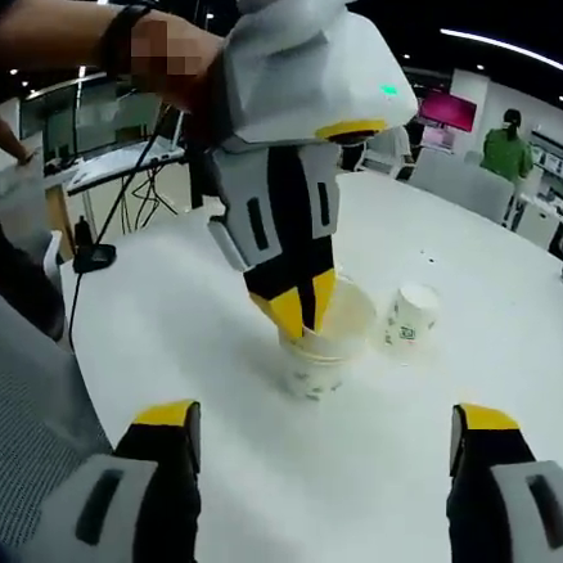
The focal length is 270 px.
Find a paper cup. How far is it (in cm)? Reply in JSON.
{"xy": [413, 315], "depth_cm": 28.2}
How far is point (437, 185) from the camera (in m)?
1.03
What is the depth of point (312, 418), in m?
0.24
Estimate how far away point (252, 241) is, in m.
0.14
